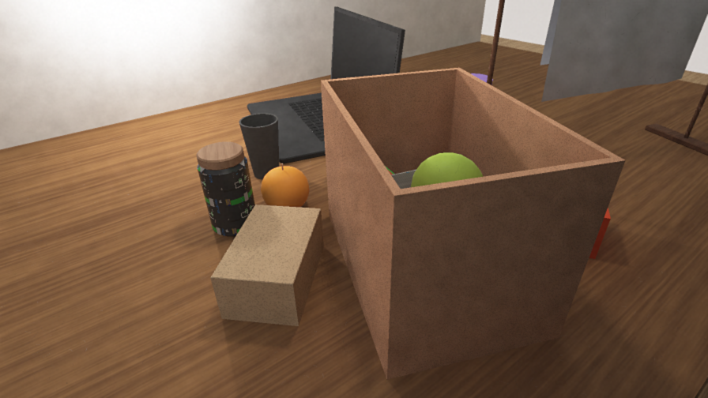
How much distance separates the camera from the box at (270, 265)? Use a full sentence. From the lens, the box at (270, 265) is about 46.5 centimetres away.
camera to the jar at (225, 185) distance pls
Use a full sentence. The jar at (225, 185) is at a depth of 56.9 centimetres.
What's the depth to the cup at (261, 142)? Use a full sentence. The estimated depth of the cup at (261, 142) from the camera is 72.0 centimetres.
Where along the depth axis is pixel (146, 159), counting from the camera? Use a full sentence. From the viewpoint of this photo, pixel (146, 159) is 85.1 centimetres away.
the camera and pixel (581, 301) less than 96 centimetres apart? Yes.
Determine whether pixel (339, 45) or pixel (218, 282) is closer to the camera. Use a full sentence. For pixel (339, 45) versus pixel (218, 282), closer to the camera is pixel (218, 282).
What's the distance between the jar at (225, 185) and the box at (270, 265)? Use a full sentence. Between the jar at (225, 185) and the box at (270, 265), the distance is 16.3 centimetres.
